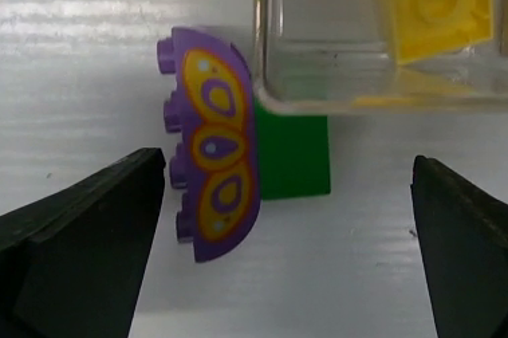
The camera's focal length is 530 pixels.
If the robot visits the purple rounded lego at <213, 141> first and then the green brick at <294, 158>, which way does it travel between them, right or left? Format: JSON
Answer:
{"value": "right"}
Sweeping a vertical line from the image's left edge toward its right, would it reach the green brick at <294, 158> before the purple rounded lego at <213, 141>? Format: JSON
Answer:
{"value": "no"}
